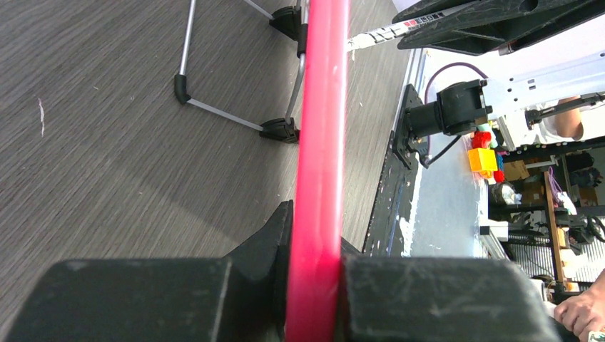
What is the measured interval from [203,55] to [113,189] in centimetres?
15.5

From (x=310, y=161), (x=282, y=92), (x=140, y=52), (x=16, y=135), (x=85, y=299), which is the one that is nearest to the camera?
(x=85, y=299)

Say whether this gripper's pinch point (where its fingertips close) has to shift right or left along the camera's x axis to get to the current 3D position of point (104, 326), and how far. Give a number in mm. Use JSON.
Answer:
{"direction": "left", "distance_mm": 17}

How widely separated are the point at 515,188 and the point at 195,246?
4257 mm

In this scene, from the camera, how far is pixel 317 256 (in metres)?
0.063

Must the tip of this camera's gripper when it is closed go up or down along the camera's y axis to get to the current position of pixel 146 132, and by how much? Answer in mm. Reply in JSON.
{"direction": "up", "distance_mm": 51}

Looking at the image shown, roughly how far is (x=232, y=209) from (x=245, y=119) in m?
0.097

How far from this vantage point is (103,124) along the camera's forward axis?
0.748ft

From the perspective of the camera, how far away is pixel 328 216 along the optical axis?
0.217ft

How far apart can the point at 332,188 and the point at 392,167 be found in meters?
0.512

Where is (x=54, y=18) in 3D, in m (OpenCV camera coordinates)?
(-0.176, -0.110, 0.216)

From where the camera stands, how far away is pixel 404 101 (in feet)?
2.098

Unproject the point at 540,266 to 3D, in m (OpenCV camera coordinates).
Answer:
(2.352, 0.928, 3.008)

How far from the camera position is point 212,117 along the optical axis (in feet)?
0.982

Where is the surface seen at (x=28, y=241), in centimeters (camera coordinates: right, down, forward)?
(-16.8, 4.2, 18.8)

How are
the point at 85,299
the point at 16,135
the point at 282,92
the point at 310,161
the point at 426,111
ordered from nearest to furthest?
the point at 85,299
the point at 310,161
the point at 16,135
the point at 282,92
the point at 426,111

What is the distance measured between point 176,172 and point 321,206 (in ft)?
0.745

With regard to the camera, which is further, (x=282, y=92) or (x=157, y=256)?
(x=282, y=92)

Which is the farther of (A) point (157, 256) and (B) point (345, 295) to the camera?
(A) point (157, 256)

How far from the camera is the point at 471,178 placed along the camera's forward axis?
91.8 cm

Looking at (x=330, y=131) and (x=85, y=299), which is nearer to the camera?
(x=85, y=299)

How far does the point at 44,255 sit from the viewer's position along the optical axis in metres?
0.192

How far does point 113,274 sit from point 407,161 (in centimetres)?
60.4

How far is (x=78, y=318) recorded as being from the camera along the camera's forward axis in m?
0.031

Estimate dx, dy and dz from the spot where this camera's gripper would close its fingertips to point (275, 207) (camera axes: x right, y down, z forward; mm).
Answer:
(-27, 20, 190)

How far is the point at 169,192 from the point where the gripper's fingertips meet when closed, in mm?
152

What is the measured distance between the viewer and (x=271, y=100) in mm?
360
